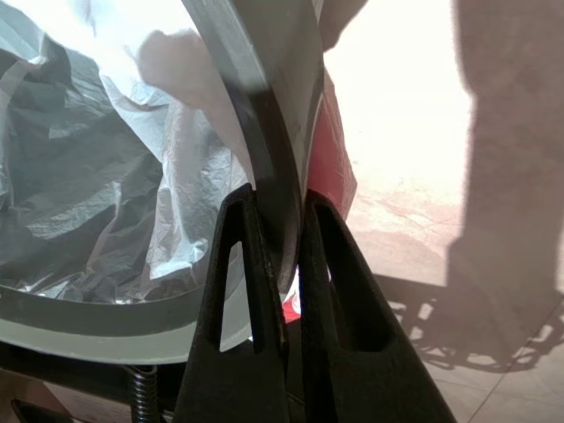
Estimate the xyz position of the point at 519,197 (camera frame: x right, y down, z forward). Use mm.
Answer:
(213, -13, 461)

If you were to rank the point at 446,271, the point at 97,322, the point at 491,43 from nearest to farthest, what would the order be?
1. the point at 97,322
2. the point at 491,43
3. the point at 446,271

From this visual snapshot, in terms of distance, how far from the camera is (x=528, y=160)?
0.434 m

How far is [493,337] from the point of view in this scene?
609mm

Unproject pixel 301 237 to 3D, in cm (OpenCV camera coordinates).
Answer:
(0.4, 0.6, 11.5)

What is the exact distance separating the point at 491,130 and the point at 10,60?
1.196 ft

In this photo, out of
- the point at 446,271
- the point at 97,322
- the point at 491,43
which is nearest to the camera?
the point at 97,322

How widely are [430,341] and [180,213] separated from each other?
55.1cm

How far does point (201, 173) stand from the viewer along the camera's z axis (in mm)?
162

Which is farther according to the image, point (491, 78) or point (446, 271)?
point (446, 271)

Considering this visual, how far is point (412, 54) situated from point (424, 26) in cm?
2.3

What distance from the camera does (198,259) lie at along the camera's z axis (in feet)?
0.566

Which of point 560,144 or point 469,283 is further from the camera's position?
point 469,283

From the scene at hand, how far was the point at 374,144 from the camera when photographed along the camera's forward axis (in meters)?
0.462

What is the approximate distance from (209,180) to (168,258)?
0.123 feet

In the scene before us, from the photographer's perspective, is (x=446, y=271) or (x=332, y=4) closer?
(x=332, y=4)

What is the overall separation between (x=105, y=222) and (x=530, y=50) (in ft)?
1.078

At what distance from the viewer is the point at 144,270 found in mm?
189

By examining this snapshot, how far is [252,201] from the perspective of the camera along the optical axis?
117 mm

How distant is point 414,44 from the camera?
1.280 ft

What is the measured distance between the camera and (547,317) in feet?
1.843

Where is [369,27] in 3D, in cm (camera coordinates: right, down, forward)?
(6.6, -14.2, 38.8)

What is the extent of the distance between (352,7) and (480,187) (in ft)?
0.664
